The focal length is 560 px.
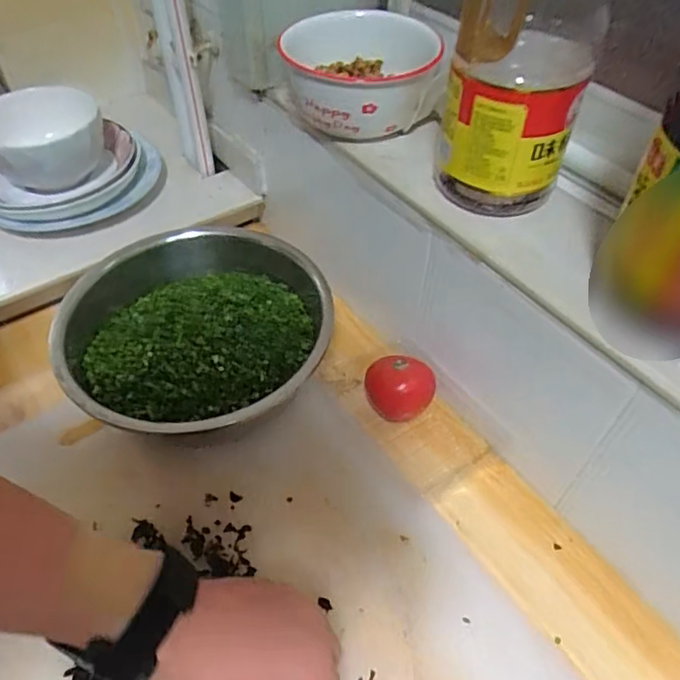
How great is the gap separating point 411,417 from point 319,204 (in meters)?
0.311

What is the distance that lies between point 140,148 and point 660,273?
63.6 centimetres

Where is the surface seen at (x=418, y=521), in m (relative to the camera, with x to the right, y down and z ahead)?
(0.067, 0.155, 0.476)

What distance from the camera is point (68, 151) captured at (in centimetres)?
65.1

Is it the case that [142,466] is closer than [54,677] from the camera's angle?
No

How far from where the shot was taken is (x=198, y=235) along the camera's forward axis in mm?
601

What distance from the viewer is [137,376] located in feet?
1.671

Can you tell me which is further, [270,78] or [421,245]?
[270,78]

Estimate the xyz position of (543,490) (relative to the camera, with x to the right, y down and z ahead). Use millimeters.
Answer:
(185, 137, 507)

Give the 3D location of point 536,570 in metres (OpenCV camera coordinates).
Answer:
(0.164, 0.193, 0.468)

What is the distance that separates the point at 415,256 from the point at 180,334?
0.765 ft

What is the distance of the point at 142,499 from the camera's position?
0.500 meters

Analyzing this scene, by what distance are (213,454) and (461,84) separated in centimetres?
37.4

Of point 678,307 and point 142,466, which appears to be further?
point 142,466

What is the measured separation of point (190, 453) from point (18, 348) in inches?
10.15

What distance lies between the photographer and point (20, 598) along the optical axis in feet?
0.885

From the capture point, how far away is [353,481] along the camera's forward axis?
496mm

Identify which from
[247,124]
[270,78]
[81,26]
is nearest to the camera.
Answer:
[270,78]

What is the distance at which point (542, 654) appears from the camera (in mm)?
422

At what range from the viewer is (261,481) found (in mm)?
502

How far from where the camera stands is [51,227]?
2.172 ft

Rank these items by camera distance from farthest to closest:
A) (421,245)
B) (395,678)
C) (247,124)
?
(247,124), (421,245), (395,678)

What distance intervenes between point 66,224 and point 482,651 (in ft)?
2.030
